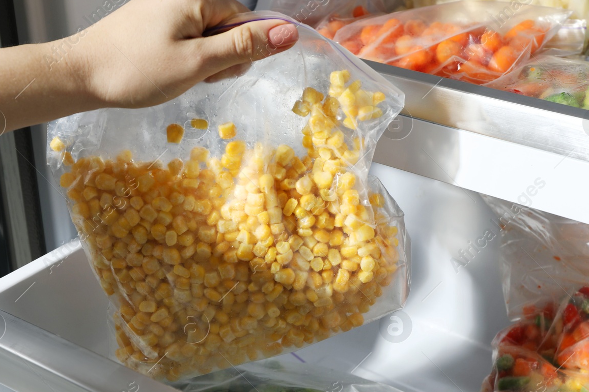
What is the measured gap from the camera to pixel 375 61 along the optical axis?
783mm

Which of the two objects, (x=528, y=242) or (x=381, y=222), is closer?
(x=381, y=222)

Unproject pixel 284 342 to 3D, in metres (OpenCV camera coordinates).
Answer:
(-0.01, 0.16, 0.67)

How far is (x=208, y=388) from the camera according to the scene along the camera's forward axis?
0.70 m

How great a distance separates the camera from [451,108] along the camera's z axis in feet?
2.17

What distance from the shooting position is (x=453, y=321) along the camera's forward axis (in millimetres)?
1029

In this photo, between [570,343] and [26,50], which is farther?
[570,343]

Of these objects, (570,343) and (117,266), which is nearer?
(117,266)

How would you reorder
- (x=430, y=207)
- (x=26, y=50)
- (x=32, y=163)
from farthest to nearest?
1. (x=430, y=207)
2. (x=32, y=163)
3. (x=26, y=50)

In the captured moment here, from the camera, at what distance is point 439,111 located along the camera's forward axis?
67 cm

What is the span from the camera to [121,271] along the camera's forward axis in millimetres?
630

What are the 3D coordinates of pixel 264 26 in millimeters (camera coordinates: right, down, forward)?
(-26, -149, 550)

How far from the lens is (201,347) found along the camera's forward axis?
0.65m

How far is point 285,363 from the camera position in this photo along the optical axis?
30.6 inches

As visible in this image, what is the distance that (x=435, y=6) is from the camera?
34.9 inches

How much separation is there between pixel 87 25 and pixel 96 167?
0.23 metres

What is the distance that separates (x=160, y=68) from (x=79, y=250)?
12.1 inches

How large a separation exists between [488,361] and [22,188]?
0.75 meters

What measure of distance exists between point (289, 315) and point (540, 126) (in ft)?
1.04

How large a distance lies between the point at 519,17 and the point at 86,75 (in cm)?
57

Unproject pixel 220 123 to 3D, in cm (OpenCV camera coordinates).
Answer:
(-8, -8, 64)

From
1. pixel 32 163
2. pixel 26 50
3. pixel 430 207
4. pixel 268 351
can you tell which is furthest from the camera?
pixel 430 207

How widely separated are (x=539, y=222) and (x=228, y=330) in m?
0.46
